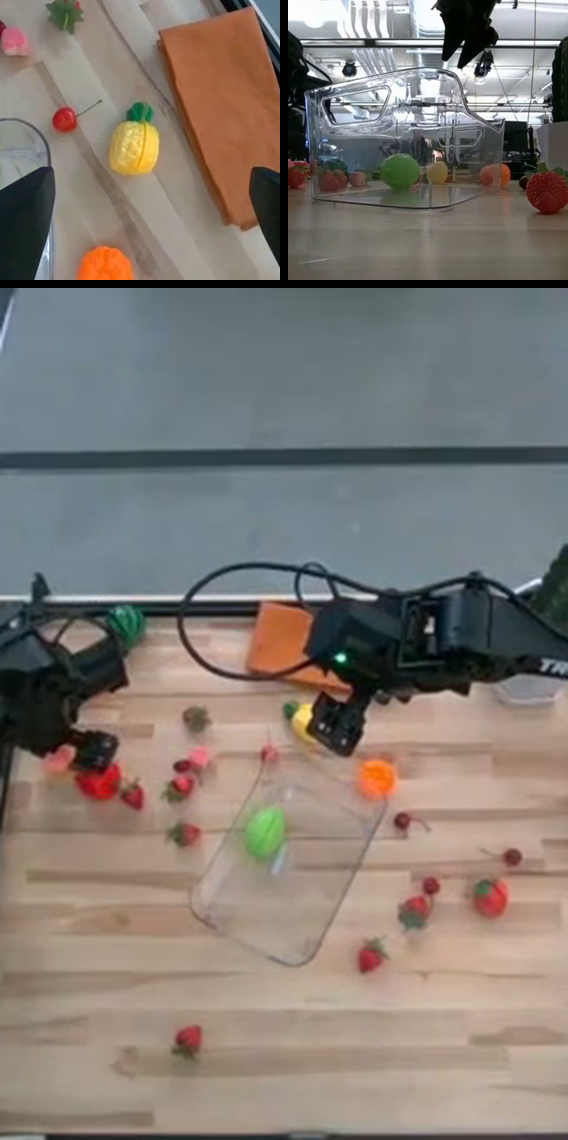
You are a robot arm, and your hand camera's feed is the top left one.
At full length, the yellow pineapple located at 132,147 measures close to 78 mm.
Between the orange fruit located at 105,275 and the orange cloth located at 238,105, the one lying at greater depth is the orange cloth.
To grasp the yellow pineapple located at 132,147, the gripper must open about 48 mm.
